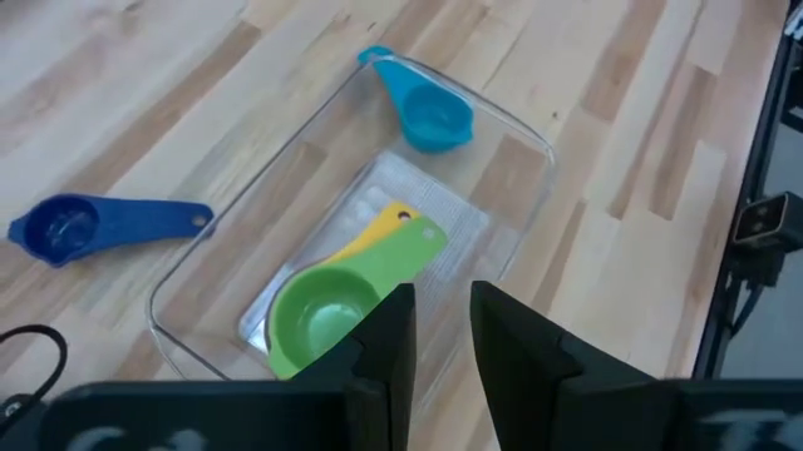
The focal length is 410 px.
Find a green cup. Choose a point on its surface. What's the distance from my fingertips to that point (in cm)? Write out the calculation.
Where the fingertips would meet: at (443, 301), depth ≈ 11.0 cm
Green cup: at (334, 307), depth ≈ 30.0 cm
Forward = object depth - fingertip depth = 30.0 - 11.0 = 19.0 cm
Right of the fingertips ≈ -6.3 cm
Down from the fingertips ≈ 3.8 cm
Straight-line distance = sqrt(forward^2 + right^2 + down^2) = sqrt(19.0^2 + (-6.3)^2 + 3.8^2) = 20.4 cm
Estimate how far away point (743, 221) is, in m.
0.376
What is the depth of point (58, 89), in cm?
37.1
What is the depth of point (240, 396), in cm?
3.5
